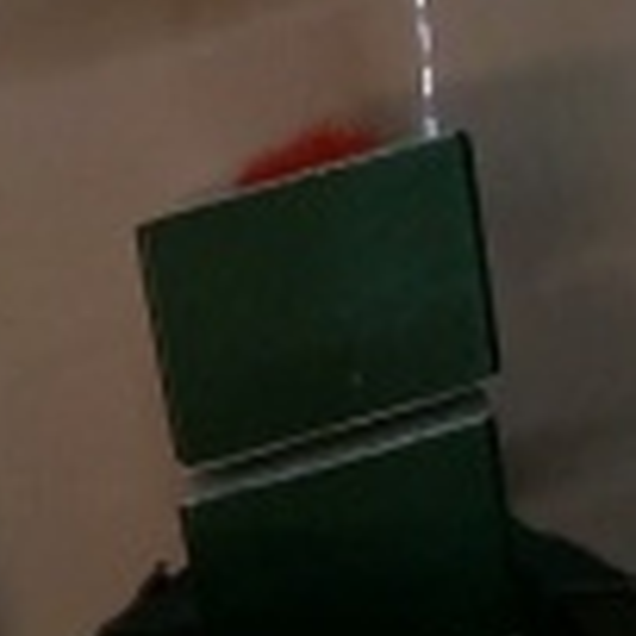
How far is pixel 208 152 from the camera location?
16.6 centimetres

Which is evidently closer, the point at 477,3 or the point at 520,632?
the point at 520,632

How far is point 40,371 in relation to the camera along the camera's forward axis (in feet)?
0.550

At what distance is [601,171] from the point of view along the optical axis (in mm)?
168

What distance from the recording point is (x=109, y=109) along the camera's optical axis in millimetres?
164

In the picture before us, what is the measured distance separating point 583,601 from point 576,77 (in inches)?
3.09

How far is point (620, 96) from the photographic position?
0.167 metres

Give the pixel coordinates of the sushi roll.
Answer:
(364, 483)

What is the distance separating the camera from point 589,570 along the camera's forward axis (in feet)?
0.389

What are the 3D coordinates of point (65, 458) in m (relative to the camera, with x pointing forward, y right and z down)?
(0.170, -0.044, 0.019)

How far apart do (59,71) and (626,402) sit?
10.6 centimetres

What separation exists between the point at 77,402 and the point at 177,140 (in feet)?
0.124

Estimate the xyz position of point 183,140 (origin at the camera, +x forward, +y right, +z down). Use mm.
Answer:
(165, -22, -22)

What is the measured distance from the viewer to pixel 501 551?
0.354 feet

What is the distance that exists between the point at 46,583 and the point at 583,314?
0.333ft

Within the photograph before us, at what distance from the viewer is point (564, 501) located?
0.176 metres
